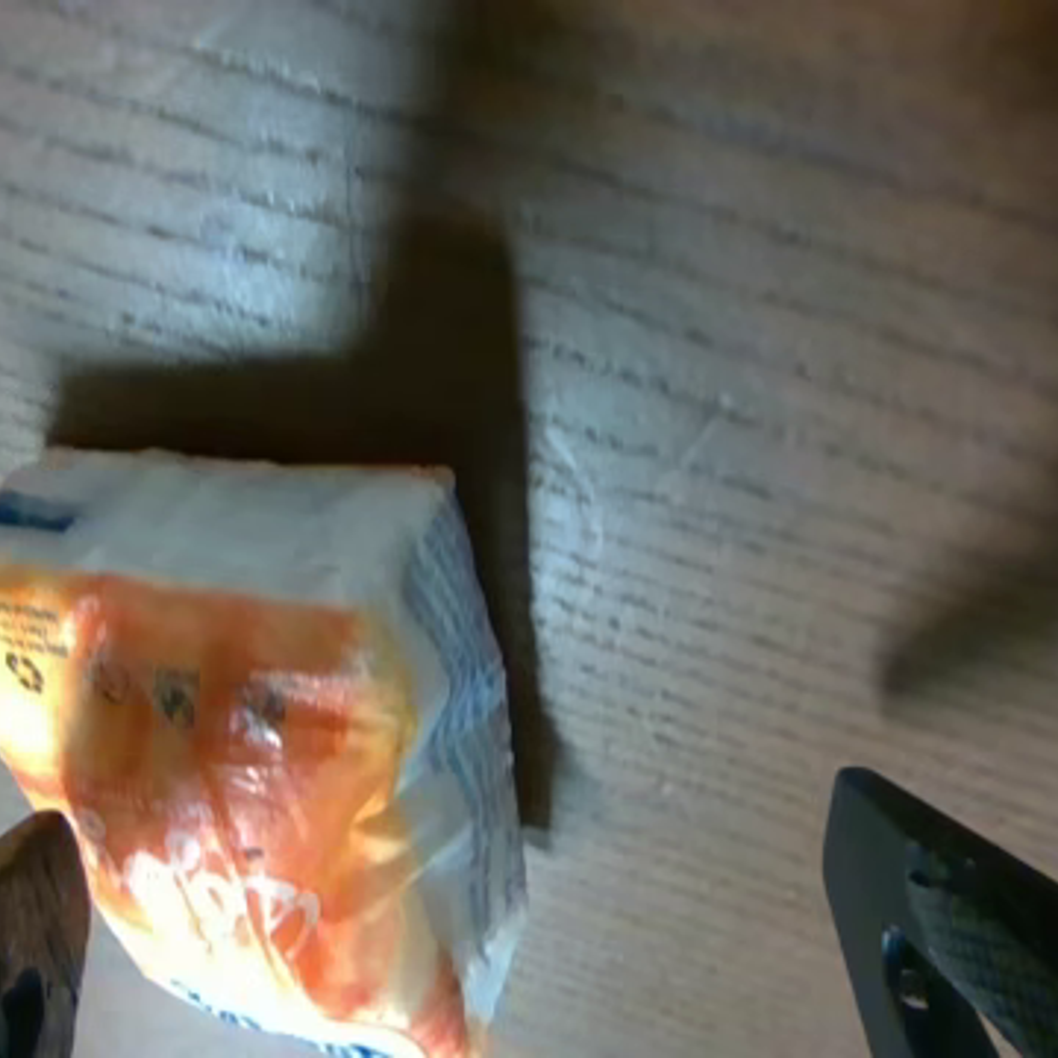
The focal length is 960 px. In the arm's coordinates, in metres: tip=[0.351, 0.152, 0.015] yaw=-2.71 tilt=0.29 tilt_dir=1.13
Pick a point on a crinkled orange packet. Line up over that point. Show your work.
Crinkled orange packet: at (204, 615)
Spot straight below the gripper: (425, 868)
Gap right in the picture ~ -0.020 m
Gap up in the picture ~ 0.029 m
Picture right, in the arm's axes = (cos(yaw), sin(yaw)) = (cos(-2.71), sin(-2.71)) = (-0.908, -0.418)
Picture up, in the arm's axes = (-sin(yaw), cos(yaw)) = (0.418, -0.908)
Move = gap right * picture right + gap up * picture up = -0.020 * (-0.908, -0.418) + 0.029 * (0.418, -0.908) = (0.030, -0.018) m
Target = tip + move = (0.351, 0.152) + (0.030, -0.018) = (0.381, 0.134) m
Distance to move = sqrt(0.030**2 + (-0.018)**2) = 0.035 m
Lined up before the move (within 0.02 m)? 0.035 >= 0.02, so no
